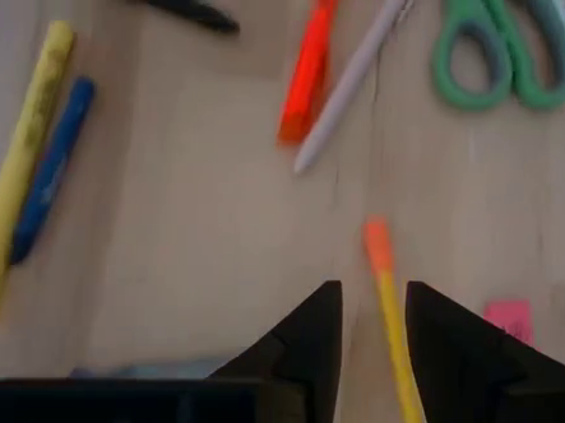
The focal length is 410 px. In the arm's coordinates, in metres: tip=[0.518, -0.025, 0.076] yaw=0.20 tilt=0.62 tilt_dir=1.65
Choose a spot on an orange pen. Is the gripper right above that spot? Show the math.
Orange pen: pixel (309, 70)
Where the gripper would land: (351, 321)
Gap right in the image ~ -0.021 m
Gap up in the image ~ 0.114 m
Image right, in the arm's axes = (cos(yaw), sin(yaw)) = (cos(0.20), sin(0.20)) = (0.980, 0.199)
Image up, in the arm's axes = (-sin(yaw), cos(yaw)) = (-0.199, 0.980)
Move = gap right * image right + gap up * image up = -0.021 * (0.980, 0.199) + 0.114 * (-0.199, 0.980) = (-0.043, 0.108) m
Goal = tip + move = (0.518, -0.025) + (-0.043, 0.108) = (0.475, 0.083) m
Distance to move = sqrt((-0.043)**2 + 0.108**2) = 0.116 m
Lined up (within 0.02 m)? 0.116 >= 0.02, so no
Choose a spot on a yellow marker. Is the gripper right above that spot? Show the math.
Yellow marker: pixel (9, 179)
Where the gripper would land: (351, 321)
Gap right in the image ~ -0.147 m
Gap up in the image ~ 0.057 m
Image right, in the arm's axes = (cos(yaw), sin(yaw)) = (cos(0.20), sin(0.20)) = (0.980, 0.199)
Image up, in the arm's axes = (-sin(yaw), cos(yaw)) = (-0.199, 0.980)
Move = gap right * image right + gap up * image up = -0.147 * (0.980, 0.199) + 0.057 * (-0.199, 0.980) = (-0.155, 0.027) m
Goal = tip + move = (0.518, -0.025) + (-0.155, 0.027) = (0.363, 0.002) m
Distance to move = sqrt((-0.155)**2 + 0.027**2) = 0.157 m
Lined up (within 0.02 m)? 0.157 >= 0.02, so no
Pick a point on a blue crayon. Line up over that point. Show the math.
Blue crayon: pixel (54, 166)
Where the gripper would land: (351, 321)
Gap right in the image ~ -0.132 m
Gap up in the image ~ 0.065 m
Image right, in the arm's axes = (cos(yaw), sin(yaw)) = (cos(0.20), sin(0.20)) = (0.980, 0.199)
Image up, in the arm's axes = (-sin(yaw), cos(yaw)) = (-0.199, 0.980)
Move = gap right * image right + gap up * image up = -0.132 * (0.980, 0.199) + 0.065 * (-0.199, 0.980) = (-0.142, 0.037) m
Goal = tip + move = (0.518, -0.025) + (-0.142, 0.037) = (0.376, 0.012) m
Distance to move = sqrt((-0.142)**2 + 0.037**2) = 0.147 m
Lined up before the move (within 0.02 m)? 0.147 >= 0.02, so no
